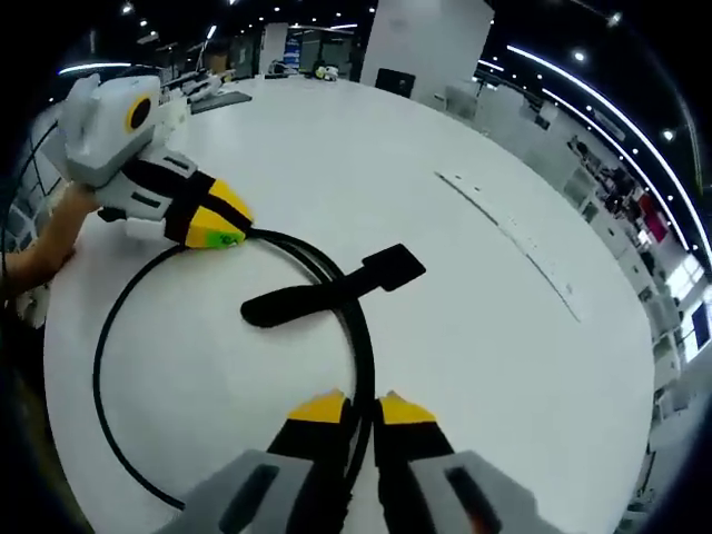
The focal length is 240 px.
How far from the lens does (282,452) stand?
0.06 m

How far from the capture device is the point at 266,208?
0.20 meters

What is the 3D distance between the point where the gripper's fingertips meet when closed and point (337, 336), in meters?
0.04

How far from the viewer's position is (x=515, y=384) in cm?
14.2

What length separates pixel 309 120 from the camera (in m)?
0.38

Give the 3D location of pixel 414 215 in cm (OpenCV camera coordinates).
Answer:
(5.8, -7.2, 23.5)

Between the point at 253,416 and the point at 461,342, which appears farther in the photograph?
the point at 461,342

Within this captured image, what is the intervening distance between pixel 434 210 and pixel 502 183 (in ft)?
0.89

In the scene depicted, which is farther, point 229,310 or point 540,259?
point 540,259

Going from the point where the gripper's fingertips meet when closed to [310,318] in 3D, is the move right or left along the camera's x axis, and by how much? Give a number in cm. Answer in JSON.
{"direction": "left", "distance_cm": 4.2}

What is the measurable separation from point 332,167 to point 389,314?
20.5 cm

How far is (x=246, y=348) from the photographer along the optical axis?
0.13 m

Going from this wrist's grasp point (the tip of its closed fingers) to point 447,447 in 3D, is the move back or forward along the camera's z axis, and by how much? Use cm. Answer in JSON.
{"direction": "back", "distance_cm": 6.9}

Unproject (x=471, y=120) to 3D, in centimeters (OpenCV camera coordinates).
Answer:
(113.0, -164.1, 173.9)

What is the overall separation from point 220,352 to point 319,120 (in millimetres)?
460

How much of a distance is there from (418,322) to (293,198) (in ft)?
0.54

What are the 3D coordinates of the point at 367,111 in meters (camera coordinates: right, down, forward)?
(0.023, -0.451, 0.496)

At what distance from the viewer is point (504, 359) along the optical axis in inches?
6.05

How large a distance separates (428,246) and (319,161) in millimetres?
181

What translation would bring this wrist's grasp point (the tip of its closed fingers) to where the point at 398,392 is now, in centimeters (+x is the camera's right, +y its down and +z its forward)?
(1.3, 1.1, 0.2)

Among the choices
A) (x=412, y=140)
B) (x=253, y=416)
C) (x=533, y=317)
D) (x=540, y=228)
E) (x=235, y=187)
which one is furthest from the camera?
(x=412, y=140)

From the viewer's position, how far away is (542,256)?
254mm

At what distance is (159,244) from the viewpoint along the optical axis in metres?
0.16

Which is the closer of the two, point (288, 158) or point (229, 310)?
point (229, 310)

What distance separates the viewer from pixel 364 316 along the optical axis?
153mm

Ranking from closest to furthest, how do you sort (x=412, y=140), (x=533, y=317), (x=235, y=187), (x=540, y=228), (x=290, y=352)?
(x=290, y=352)
(x=533, y=317)
(x=235, y=187)
(x=540, y=228)
(x=412, y=140)

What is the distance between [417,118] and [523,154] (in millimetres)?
1808
